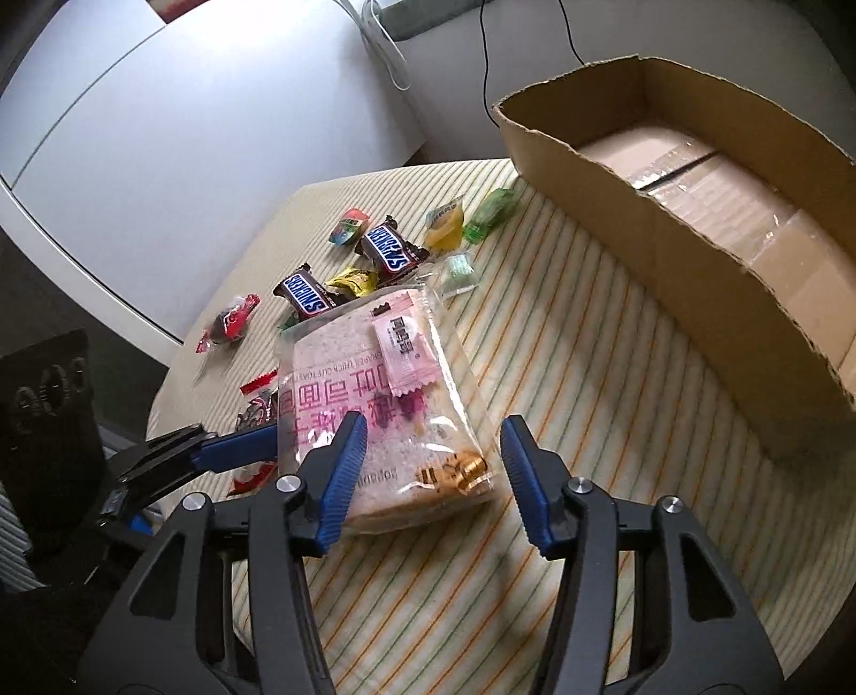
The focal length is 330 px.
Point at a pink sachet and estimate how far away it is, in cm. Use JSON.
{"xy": [411, 363], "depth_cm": 13.3}
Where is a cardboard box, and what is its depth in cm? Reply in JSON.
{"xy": [690, 194], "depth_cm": 14.0}
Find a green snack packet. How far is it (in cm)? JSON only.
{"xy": [497, 206], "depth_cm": 20.0}
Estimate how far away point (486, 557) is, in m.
0.109
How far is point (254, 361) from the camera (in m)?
0.249
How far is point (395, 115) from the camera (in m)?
0.542
